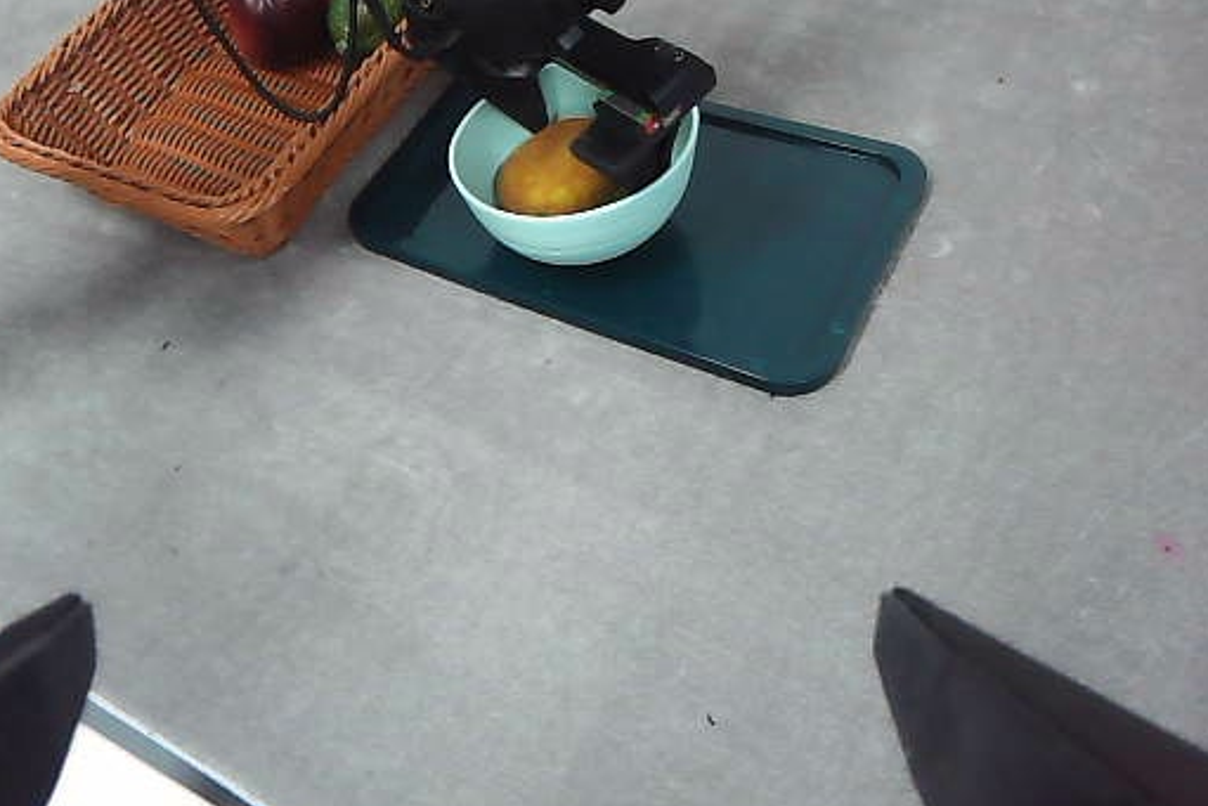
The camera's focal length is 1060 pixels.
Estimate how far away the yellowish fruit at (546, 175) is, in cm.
53.0
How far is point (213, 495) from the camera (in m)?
0.487
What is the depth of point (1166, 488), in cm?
42.1
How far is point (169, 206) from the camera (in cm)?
52.1
